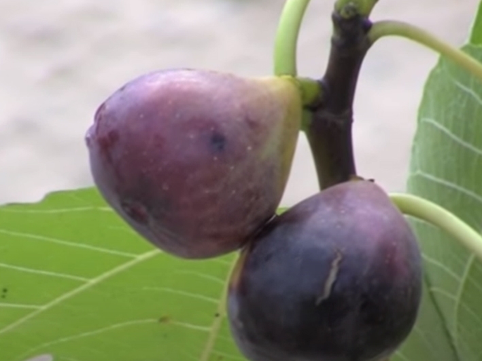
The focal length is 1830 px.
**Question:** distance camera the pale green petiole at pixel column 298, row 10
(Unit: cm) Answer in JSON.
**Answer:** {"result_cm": 43.1}

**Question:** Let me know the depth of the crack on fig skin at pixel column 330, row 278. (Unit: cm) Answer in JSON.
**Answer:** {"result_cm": 38.6}

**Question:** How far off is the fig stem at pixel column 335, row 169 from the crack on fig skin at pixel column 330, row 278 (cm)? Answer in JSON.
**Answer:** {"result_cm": 4.3}

